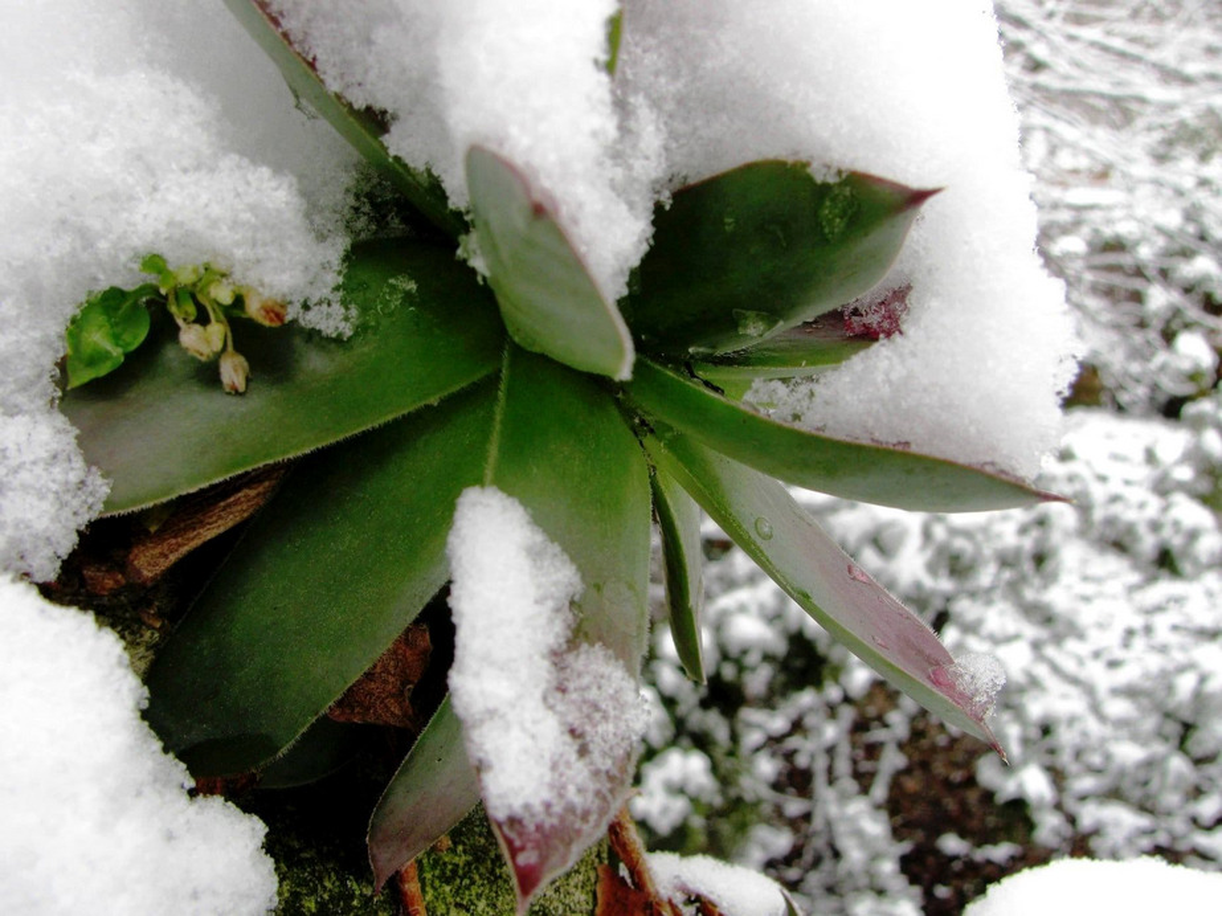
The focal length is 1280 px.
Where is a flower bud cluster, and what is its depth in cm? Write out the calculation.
Position in the image: (215, 314)
Endpoints: (156, 254), (249, 377)
Size in pixels = sqrt((249 - 156)^2 + (377 - 254)^2) = 154 px
True size: about 1.4 cm
Distance = focal length * true size / size in pixels = 1280 * 1.4 / 154 = 11.6 cm
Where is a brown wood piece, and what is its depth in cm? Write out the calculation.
Position in the image: (200, 523)
Endpoints: (127, 571), (286, 465)
Size in pixels = sqrt((286 - 127)^2 + (571 - 465)^2) = 191 px
True size: about 1.9 cm
Distance = focal length * true size / size in pixels = 1280 * 1.9 / 191 = 12.7 cm
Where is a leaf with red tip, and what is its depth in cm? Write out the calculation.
Position in the image: (824, 454)
Endpoints: (629, 395), (1054, 498)
Size in pixels = sqrt((1054 - 629)^2 + (498 - 395)^2) = 437 px
True size: about 4.3 cm
Distance = focal length * true size / size in pixels = 1280 * 4.3 / 437 = 12.6 cm
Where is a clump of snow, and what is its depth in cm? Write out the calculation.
Position in the image: (532, 675)
Endpoints: (477, 487), (580, 831)
Size in pixels = sqrt((580 - 477)^2 + (831 - 487)^2) = 359 px
True size: about 3.3 cm
Distance = focal length * true size / size in pixels = 1280 * 3.3 / 359 = 11.8 cm
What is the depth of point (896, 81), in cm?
13.6
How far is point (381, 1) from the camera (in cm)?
12.2
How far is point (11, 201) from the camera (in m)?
0.119
